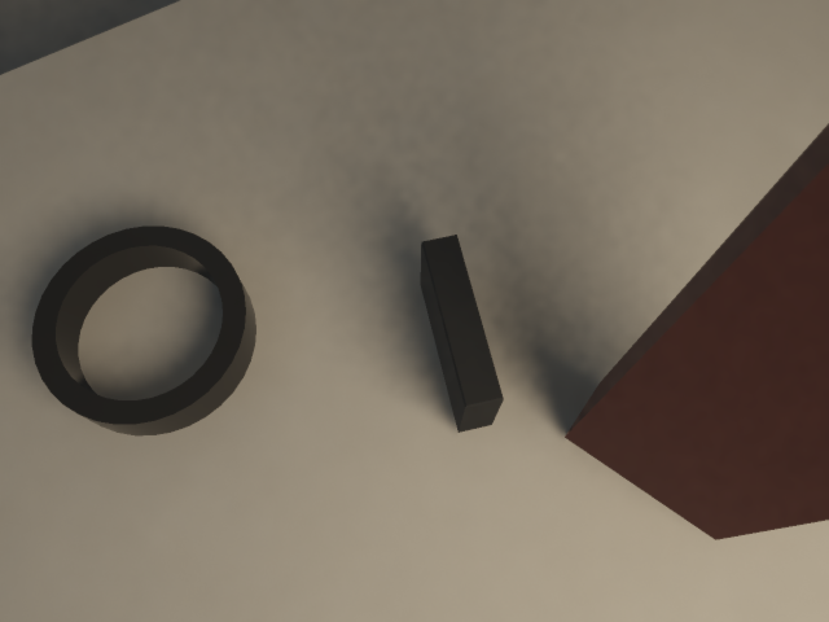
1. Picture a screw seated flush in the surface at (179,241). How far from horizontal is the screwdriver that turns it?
About 89°
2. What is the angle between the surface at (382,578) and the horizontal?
About 0°
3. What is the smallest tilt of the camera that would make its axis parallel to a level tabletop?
About 69°
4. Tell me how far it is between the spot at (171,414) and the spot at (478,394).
About 13.5 cm
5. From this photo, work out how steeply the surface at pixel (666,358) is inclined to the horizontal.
About 90°
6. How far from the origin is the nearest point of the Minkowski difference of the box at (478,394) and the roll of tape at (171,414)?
About 8.4 cm
